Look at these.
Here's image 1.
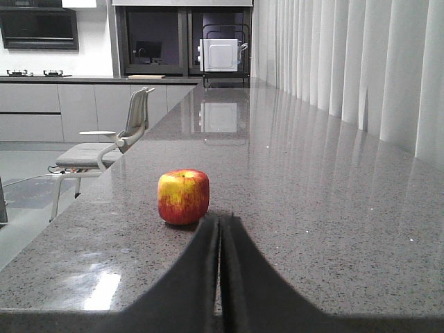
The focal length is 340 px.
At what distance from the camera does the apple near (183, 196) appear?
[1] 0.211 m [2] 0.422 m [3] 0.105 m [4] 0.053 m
[2] 0.422 m
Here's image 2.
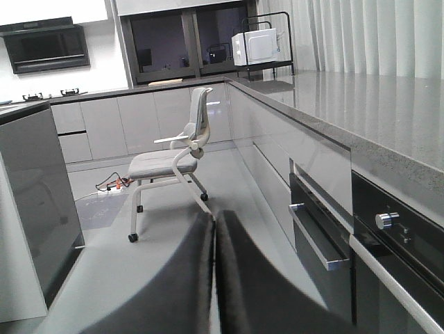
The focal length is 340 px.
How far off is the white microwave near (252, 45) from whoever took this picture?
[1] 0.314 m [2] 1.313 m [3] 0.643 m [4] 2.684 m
[4] 2.684 m
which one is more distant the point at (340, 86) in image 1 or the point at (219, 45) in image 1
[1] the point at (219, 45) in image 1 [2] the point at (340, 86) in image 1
[1] the point at (219, 45) in image 1
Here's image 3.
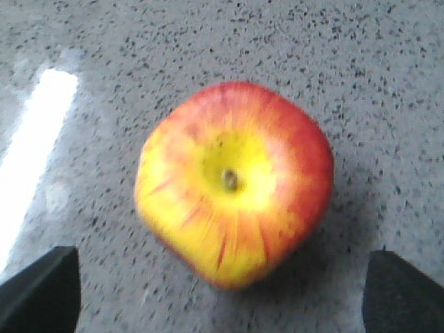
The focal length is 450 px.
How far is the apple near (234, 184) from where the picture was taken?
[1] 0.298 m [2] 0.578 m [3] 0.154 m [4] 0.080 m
[3] 0.154 m
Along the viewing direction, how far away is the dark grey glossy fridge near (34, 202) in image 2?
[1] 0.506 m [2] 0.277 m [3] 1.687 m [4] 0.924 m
[3] 1.687 m
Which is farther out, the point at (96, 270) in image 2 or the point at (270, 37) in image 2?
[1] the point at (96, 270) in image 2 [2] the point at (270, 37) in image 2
[2] the point at (270, 37) in image 2
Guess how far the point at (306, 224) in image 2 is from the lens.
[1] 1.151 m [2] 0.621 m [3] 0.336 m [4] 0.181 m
[1] 1.151 m
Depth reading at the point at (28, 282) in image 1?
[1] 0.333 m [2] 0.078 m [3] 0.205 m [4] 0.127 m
[1] 0.333 m
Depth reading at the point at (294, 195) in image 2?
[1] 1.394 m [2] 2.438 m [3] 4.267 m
[1] 1.394 m
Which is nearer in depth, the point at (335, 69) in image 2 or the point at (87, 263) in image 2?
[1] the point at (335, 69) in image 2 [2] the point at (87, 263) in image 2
[2] the point at (87, 263) in image 2
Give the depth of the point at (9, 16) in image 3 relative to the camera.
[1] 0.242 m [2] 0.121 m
[1] 0.242 m
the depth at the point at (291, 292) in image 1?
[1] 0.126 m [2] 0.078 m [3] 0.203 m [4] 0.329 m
[2] 0.078 m
